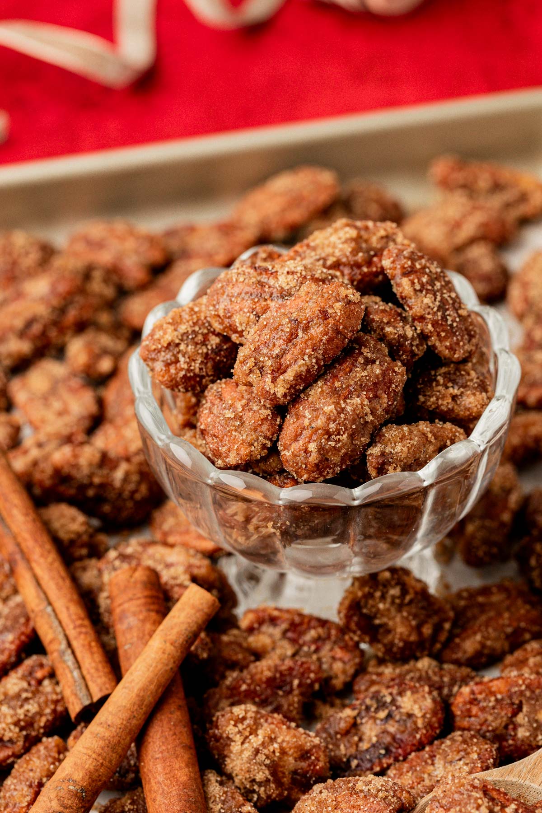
Measured from the camera, the glass bowl seen at (324, 506) is 31.2 centimetres away.
The bowl filled with pecans seen at (325, 400) has a depth from the camera of 30.7 centimetres.
The camera sees the scalloped glass bowl rim seen at (327, 489) at a depth of 30.8 centimetres.
From the lens, the candied pecan seen at (339, 411) is about 30.5 centimetres away.
